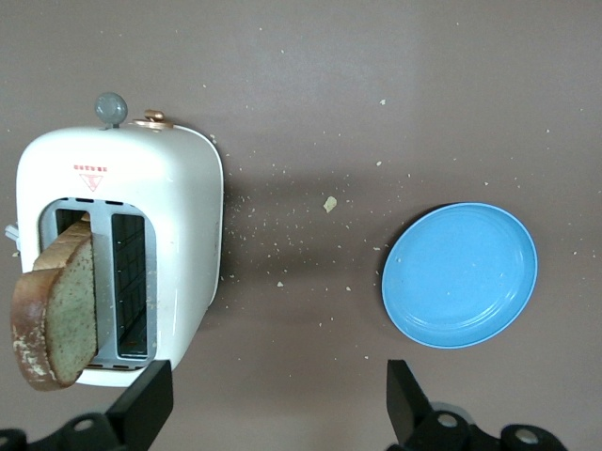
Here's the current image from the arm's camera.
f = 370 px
**Question:** Of the blue plate near [461, 275] and the toaster near [160, 208], which do my fingertips lie closer to?
**Answer:** the toaster

